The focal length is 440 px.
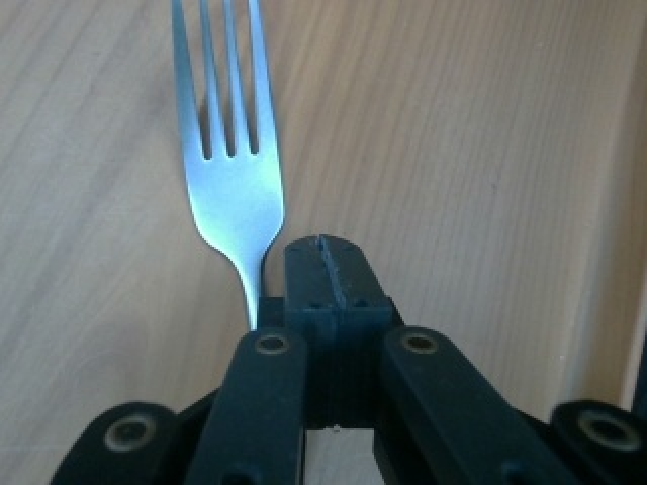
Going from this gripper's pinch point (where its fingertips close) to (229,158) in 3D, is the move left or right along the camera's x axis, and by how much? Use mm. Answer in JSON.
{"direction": "left", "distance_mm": 23}

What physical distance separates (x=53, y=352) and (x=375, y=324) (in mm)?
76

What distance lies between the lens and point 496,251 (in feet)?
0.42

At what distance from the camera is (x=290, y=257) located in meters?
0.09

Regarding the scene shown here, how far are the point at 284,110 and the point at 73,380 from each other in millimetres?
86

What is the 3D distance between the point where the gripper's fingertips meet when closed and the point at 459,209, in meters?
0.04

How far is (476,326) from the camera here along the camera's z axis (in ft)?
0.40

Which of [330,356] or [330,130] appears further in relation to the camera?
[330,130]

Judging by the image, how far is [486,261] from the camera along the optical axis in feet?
0.41

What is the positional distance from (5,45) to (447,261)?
0.13 metres

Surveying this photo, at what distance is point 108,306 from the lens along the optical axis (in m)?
0.10

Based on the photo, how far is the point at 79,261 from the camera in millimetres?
102

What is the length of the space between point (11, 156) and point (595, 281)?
0.16 m

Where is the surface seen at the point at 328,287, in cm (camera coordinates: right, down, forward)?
(0.1, 0.8, 8.1)

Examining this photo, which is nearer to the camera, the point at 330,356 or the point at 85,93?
the point at 330,356

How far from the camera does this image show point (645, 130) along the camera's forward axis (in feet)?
0.46

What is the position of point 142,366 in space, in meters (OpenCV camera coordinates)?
(-0.044, 0.030, 0.102)

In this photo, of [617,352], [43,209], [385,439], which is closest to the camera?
[385,439]

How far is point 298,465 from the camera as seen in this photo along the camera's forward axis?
4.7 centimetres

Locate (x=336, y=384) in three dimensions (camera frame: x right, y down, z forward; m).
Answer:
(0.002, 0.025, 0.078)

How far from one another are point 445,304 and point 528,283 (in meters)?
0.03

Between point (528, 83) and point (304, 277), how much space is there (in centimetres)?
9.9

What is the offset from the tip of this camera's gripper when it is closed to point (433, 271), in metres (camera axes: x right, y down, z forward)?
(0.031, 0.000, 0.008)

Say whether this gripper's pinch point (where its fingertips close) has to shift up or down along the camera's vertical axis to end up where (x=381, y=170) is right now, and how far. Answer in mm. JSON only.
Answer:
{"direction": "up", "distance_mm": 27}

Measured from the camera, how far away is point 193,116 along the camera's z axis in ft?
0.36

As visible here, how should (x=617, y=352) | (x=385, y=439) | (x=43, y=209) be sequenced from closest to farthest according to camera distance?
(x=385, y=439) < (x=43, y=209) < (x=617, y=352)

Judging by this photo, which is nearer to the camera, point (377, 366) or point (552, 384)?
point (377, 366)
